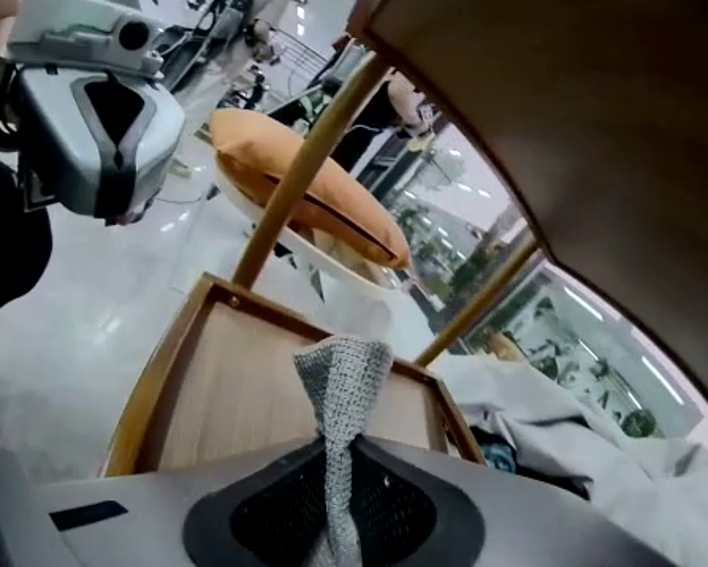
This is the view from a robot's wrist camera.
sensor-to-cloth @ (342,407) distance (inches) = 3.6
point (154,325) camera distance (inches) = 21.9
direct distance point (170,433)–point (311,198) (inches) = 14.8
